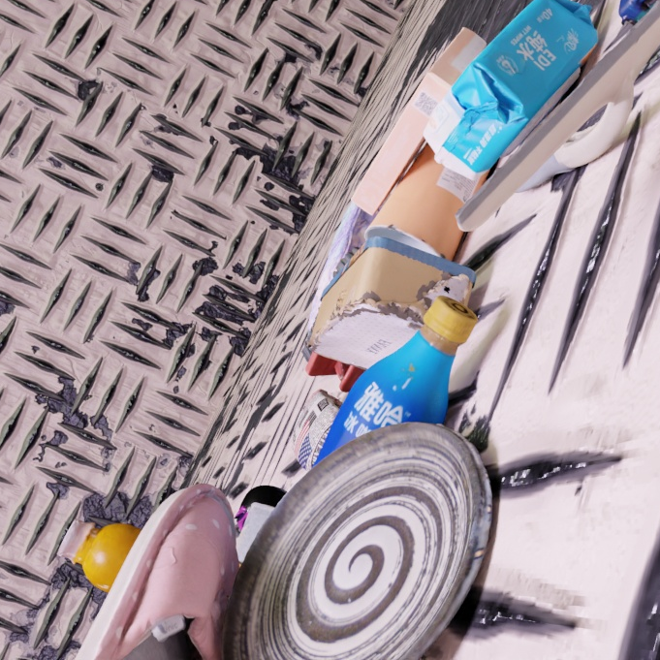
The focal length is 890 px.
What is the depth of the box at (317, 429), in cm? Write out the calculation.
Endpoints: (333, 395), (300, 467)
Real span ≈ 7.4 cm
Apparent span = √((333 − 300)² + (467 − 395)²) = 79 px
Depth = focal length × real span ÷ apparent span = 890 × 7.4 ÷ 79 = 83.4 cm
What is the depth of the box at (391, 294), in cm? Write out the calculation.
Endpoints: (351, 261), (467, 303)
Real span ≈ 9.6 cm
Apparent span = √((467 − 351)² + (303 − 261)²) = 123 px
Depth = focal length × real span ÷ apparent span = 890 × 9.6 ÷ 123 = 69.5 cm
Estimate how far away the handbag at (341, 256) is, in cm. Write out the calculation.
Endpoints: (361, 208), (307, 332)
Real span ≈ 15.0 cm
Apparent span = √((361 − 307)² + (332 − 208)²) = 135 px
Depth = focal length × real span ÷ apparent span = 890 × 15.0 ÷ 135 = 98.9 cm
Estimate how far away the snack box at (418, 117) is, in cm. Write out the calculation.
Endpoints: (472, 31), (361, 210)
Real span ≈ 17.8 cm
Apparent span = √((472 − 361)² + (210 − 31)²) = 211 px
Depth = focal length × real span ÷ apparent span = 890 × 17.8 ÷ 211 = 75.1 cm
